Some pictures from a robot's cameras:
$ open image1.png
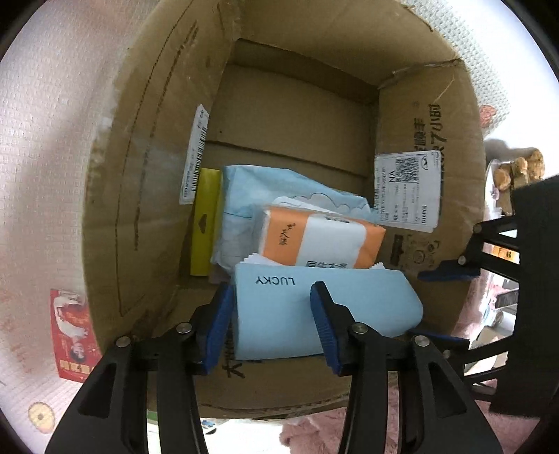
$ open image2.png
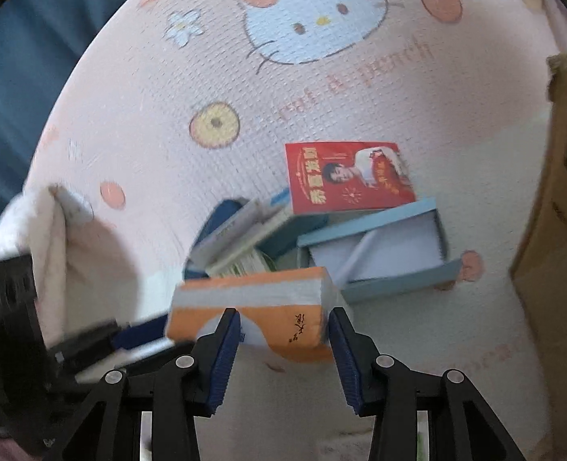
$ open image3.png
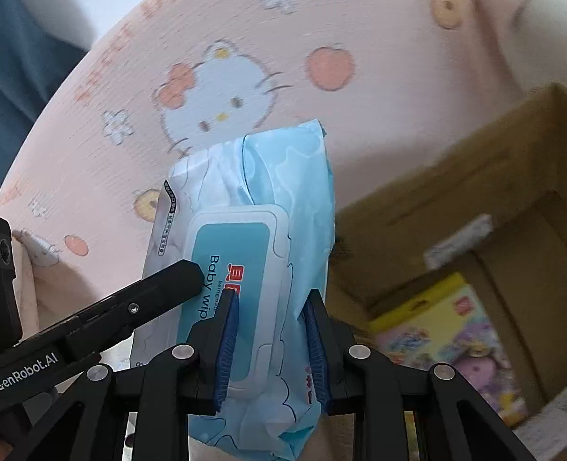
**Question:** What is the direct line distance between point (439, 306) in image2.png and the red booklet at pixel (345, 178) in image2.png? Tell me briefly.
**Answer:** Just about 16.1 cm.

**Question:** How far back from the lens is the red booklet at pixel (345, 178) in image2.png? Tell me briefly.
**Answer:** Approximately 25.9 cm.

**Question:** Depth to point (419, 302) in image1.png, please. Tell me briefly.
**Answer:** 15.1 cm or so.

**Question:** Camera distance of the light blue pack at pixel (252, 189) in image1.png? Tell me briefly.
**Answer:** Maybe 17.6 cm.

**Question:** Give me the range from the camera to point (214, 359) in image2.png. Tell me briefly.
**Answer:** Around 7.8 cm.

